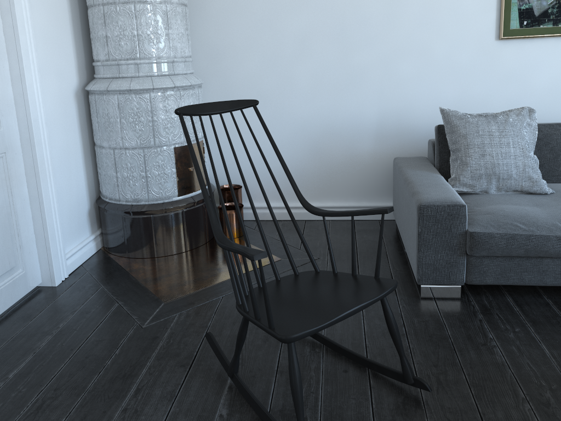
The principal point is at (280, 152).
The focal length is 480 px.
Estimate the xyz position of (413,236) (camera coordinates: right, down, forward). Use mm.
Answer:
(651, 407, 2353)

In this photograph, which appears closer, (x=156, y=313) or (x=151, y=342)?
(x=151, y=342)

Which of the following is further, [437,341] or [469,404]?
[437,341]

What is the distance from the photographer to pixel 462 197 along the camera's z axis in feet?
8.65

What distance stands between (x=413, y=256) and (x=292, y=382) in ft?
3.77

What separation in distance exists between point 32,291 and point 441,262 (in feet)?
6.96

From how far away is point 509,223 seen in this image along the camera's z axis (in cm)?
223

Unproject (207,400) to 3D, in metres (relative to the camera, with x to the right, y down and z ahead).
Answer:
(-0.26, 0.87, 1.70)

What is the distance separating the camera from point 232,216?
317 cm

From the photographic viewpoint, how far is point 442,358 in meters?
1.87

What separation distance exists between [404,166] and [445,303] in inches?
35.4

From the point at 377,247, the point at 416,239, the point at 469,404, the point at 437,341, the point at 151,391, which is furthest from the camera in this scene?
the point at 377,247

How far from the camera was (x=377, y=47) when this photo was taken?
10.5 feet

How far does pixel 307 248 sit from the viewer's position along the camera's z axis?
192 cm

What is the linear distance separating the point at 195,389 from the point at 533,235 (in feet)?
5.20

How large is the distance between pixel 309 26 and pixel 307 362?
2.15 m

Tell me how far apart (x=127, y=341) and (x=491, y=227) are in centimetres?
170

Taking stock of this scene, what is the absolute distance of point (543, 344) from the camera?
1932 mm

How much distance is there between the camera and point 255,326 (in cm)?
216

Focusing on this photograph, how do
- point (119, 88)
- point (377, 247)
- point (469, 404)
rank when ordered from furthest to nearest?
1. point (377, 247)
2. point (119, 88)
3. point (469, 404)

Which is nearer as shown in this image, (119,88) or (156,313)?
(156,313)

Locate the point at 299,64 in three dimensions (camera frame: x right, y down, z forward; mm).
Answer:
(129, -604, 3293)

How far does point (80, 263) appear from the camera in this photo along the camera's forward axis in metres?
2.88
